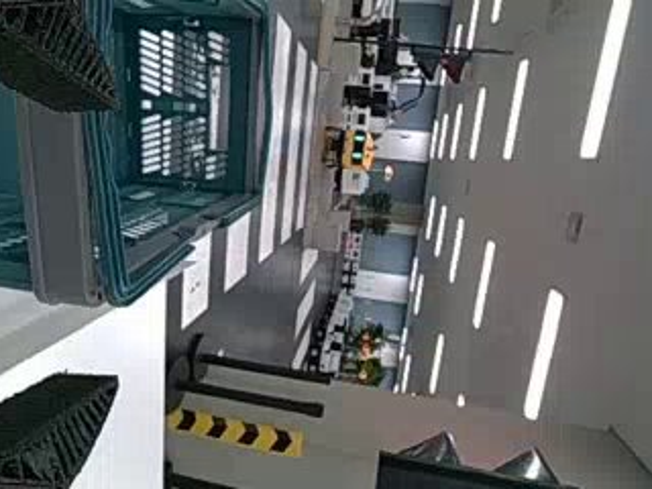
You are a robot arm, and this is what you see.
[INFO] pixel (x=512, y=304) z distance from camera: 17.1 feet
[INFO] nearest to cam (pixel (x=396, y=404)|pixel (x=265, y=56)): Pixel (x=265, y=56)
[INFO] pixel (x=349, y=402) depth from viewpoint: 9.6 feet
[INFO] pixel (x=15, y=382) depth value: 1.1 feet
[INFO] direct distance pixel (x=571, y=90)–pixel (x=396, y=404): 11.2 feet
